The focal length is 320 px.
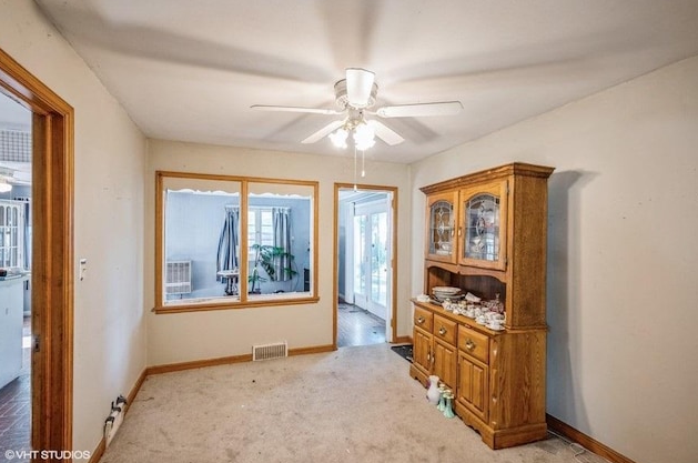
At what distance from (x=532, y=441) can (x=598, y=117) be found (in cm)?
234

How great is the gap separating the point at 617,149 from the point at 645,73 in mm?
451

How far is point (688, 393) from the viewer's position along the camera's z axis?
5.80ft

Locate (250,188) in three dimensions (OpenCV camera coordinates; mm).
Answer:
(-1149, -504, 3744)

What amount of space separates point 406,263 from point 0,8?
13.2 ft

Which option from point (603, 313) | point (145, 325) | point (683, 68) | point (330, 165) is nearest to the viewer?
point (683, 68)

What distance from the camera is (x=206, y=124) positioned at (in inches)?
115

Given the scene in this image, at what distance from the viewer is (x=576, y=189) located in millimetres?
2371

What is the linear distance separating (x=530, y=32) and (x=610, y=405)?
7.71 ft

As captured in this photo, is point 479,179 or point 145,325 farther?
point 145,325

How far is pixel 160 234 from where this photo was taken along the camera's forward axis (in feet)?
11.3

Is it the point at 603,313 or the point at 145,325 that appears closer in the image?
the point at 603,313

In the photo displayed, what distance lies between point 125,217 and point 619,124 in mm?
3706

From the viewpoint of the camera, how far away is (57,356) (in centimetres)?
162

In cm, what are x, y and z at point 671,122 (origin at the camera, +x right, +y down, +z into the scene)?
(187, -63, 186)

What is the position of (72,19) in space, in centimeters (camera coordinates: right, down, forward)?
(-128, -99, 150)

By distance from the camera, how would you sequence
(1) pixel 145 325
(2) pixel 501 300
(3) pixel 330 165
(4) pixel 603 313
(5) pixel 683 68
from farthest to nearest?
(3) pixel 330 165 > (1) pixel 145 325 > (2) pixel 501 300 > (4) pixel 603 313 > (5) pixel 683 68

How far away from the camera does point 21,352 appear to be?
3.12 m

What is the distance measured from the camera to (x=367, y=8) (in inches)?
55.2

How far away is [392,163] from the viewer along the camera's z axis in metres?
4.38

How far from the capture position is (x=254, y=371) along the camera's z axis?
11.2 feet

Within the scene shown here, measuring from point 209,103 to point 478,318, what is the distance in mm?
2657

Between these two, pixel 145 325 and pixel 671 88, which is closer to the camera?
pixel 671 88
